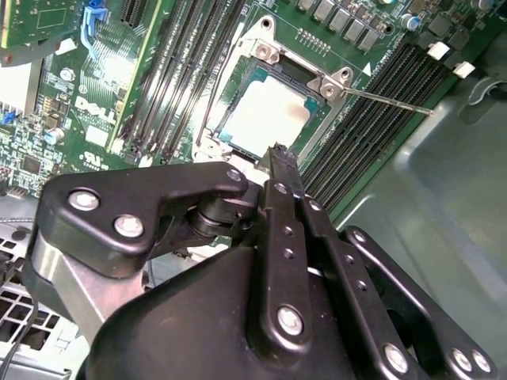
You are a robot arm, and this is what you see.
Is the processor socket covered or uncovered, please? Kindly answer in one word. Uncovered
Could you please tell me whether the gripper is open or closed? It looks closed.
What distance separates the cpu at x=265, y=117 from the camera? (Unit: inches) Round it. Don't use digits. Eight inches.
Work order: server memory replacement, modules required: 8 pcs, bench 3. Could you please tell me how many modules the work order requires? 8 pcs
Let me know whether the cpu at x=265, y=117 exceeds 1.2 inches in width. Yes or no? Yes.
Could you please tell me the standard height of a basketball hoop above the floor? 10 feet (about 3.05 m)
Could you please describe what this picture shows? A black robotic gripper reaches over a green computer circuit board with a processor socket and rows of long black slots, inside a metal chassis.
